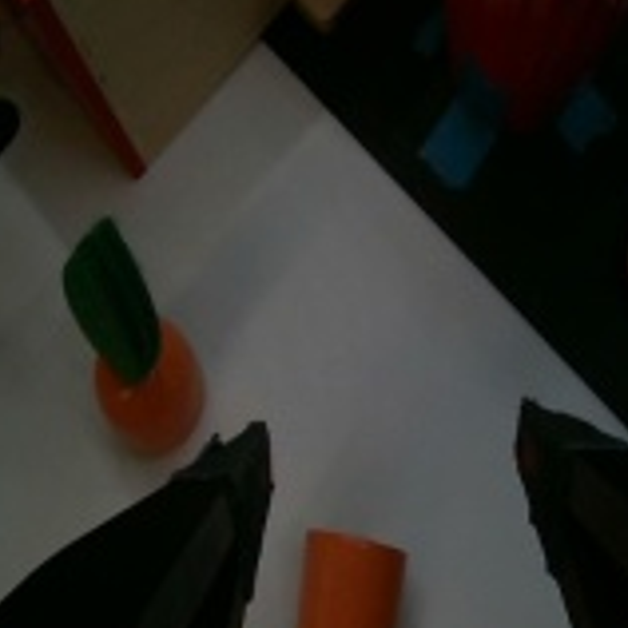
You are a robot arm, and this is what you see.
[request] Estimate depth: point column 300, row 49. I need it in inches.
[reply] The camera is 13.0in from point column 300, row 49.
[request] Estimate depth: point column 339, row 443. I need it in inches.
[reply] The camera is 10.5in from point column 339, row 443.
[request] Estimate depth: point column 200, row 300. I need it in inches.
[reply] The camera is 11.5in from point column 200, row 300.
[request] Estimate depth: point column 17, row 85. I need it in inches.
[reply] The camera is 13.4in from point column 17, row 85.
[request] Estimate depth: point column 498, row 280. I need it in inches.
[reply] The camera is 11.2in from point column 498, row 280.
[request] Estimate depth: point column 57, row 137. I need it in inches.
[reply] The camera is 12.9in from point column 57, row 137.
